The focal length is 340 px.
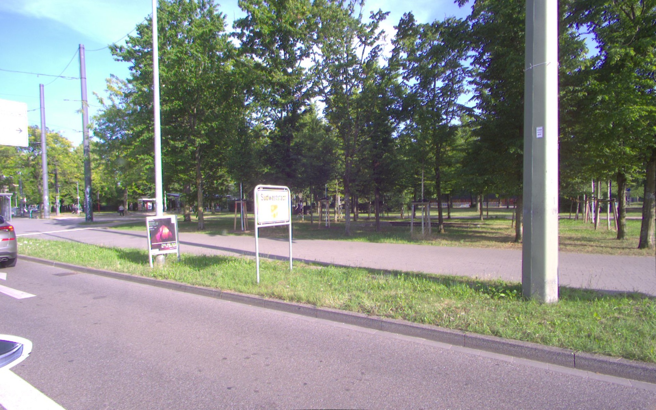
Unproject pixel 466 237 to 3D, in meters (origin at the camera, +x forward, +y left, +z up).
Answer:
(12.04, -4.94, -0.92)

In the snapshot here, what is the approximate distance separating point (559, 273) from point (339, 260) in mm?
4525

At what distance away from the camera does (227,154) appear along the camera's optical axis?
16.0 meters

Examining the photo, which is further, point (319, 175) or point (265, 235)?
point (319, 175)

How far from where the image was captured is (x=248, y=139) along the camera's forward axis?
639 inches

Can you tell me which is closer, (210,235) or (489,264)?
(489,264)

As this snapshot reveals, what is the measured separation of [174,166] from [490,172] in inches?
587

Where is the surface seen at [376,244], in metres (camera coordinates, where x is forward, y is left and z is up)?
(10.50, -1.50, -0.99)

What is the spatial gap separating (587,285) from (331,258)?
5043mm

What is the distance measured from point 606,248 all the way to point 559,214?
6.44 meters

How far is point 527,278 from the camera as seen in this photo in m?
5.77

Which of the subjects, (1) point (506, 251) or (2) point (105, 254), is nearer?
(1) point (506, 251)

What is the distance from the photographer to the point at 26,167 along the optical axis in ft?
133

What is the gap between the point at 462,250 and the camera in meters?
8.91

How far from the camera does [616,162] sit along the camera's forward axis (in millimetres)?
11056

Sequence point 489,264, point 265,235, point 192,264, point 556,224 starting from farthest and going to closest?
point 265,235 → point 192,264 → point 489,264 → point 556,224

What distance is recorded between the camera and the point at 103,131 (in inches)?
861

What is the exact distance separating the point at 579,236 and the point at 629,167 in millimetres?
3799

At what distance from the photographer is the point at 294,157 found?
13.8 metres

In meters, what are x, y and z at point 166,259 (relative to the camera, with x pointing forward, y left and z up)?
(8.51, 4.10, -1.17)

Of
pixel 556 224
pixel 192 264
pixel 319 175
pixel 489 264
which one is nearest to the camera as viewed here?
pixel 556 224

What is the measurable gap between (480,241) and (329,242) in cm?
491

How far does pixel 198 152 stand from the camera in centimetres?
1766
